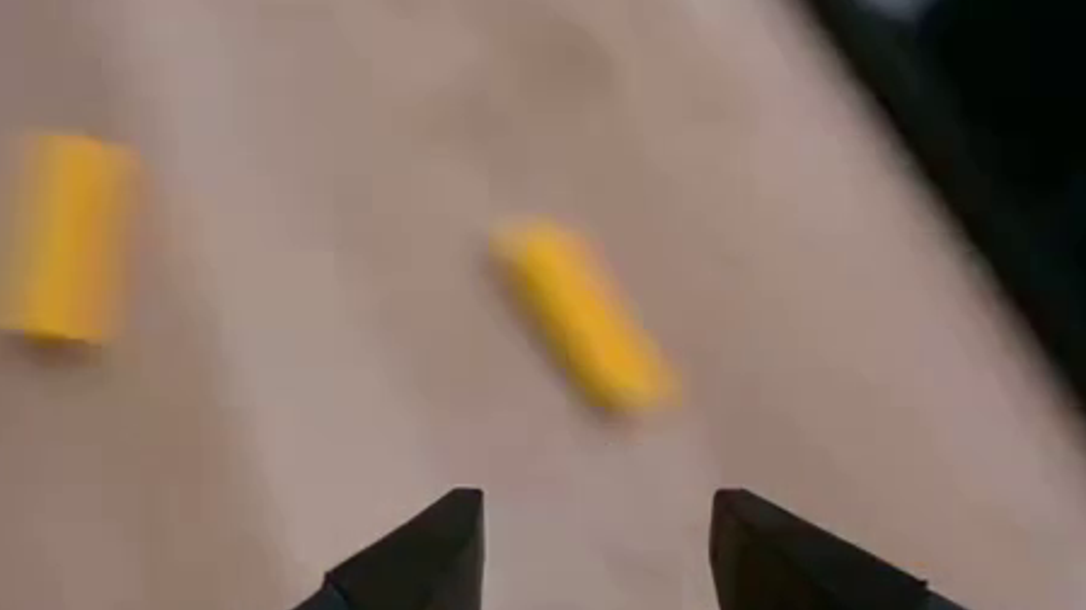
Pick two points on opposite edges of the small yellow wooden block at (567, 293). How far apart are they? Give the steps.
Real size ≈ 8.0 cm
Opposite edges: (521, 225), (644, 407)
Size in the image = √((644 − 521)² + (407 − 225)²) = 220 px
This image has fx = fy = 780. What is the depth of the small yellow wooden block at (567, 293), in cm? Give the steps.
Depth = focal length × real size ÷ size in the image = 780 × 8.0 ÷ 220 = 28.4 cm
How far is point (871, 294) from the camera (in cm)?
31.5
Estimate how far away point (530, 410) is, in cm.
26.9
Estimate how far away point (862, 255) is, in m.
0.322
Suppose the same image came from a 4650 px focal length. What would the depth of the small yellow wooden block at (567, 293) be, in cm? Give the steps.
Depth = focal length × real size ÷ size in the image = 4650 × 8.0 ÷ 220 = 169.1 cm
